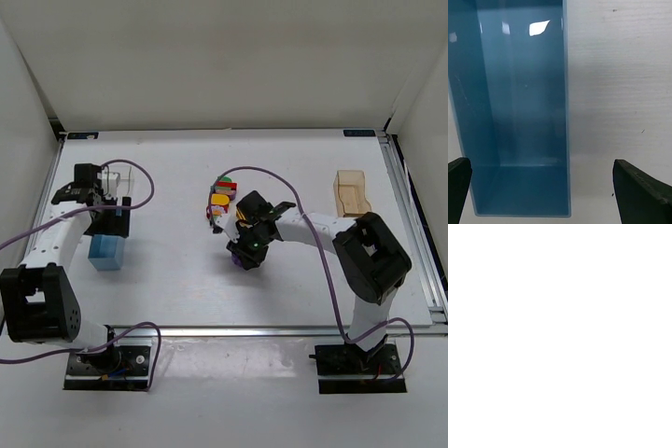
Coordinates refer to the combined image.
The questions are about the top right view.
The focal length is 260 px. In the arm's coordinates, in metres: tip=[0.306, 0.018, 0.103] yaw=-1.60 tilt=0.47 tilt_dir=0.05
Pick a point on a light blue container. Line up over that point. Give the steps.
Light blue container: pixel (509, 74)
Where the gripper would land: (549, 113)
Gap right in the picture: about -0.033 m
Gap up in the picture: about 0.035 m
Picture right, in the arm's axes = (cos(yaw), sin(yaw)) = (cos(-1.60), sin(-1.60)) = (-0.029, -1.000)
Picture up, in the arm's axes = (-sin(yaw), cos(yaw)) = (1.000, -0.029)
Move = gap right * picture right + gap up * picture up = -0.033 * (-0.029, -1.000) + 0.035 * (1.000, -0.029) = (0.036, 0.032) m
New position = tip + move = (0.306, 0.018) + (0.036, 0.032) = (0.342, 0.050) m
Length of the move = sqrt(0.036^2 + 0.032^2) = 0.048 m
Lined up to begin with (within 0.02 m)? 0.048 >= 0.02, so no
